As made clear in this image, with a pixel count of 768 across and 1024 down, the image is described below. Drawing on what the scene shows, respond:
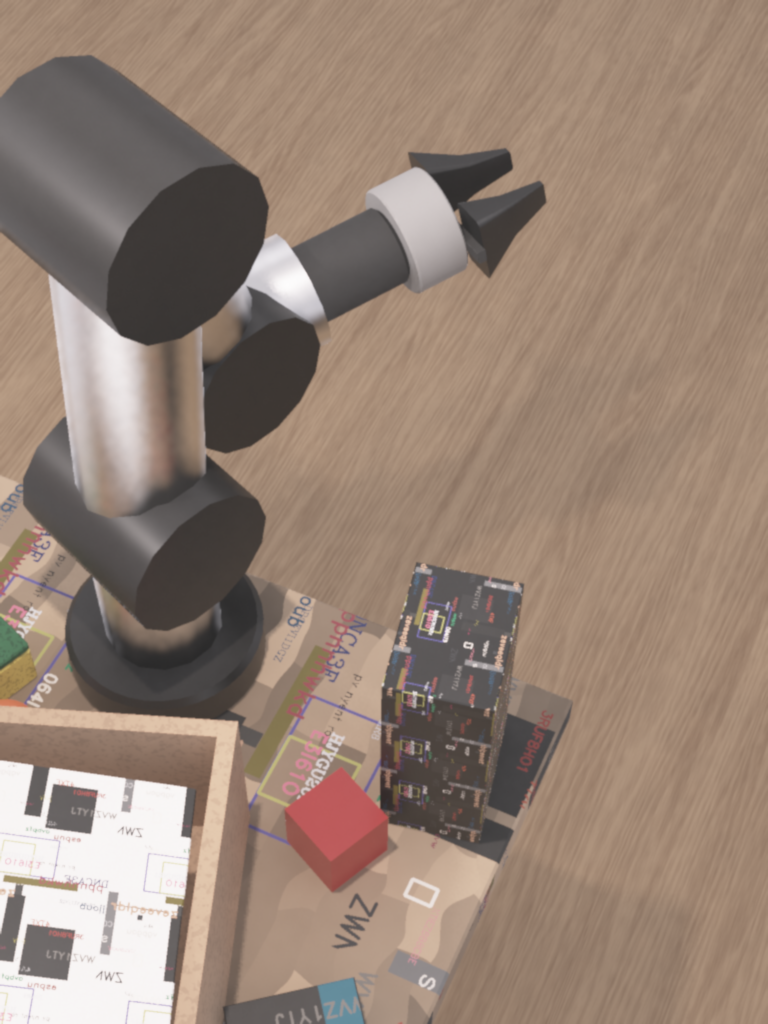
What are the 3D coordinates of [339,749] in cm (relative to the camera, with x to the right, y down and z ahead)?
(-2.9, 15.3, 106.8)

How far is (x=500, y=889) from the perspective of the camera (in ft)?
5.44

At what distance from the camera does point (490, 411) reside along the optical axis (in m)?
2.03

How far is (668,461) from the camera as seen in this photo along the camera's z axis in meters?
1.99

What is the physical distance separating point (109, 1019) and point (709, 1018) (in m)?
0.91

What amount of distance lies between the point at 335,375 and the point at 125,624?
3.511 feet

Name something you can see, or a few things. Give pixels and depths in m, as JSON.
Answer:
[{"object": "cube", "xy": [336, 829], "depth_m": 0.986}]

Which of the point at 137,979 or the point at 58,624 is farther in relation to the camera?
the point at 58,624

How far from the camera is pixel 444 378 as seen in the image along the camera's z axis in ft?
6.77

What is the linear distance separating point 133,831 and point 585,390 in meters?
1.26

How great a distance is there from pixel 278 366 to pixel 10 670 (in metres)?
0.27

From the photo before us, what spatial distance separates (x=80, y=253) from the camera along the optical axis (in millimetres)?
758

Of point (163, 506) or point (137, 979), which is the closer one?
point (137, 979)

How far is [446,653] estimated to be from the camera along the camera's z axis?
918 millimetres

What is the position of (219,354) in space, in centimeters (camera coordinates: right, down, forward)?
(-9.5, -9.1, 95.8)

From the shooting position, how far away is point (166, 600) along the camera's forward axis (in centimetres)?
96.2

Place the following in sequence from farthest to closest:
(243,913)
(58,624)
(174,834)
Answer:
(58,624) → (243,913) → (174,834)

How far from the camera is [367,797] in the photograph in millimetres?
999
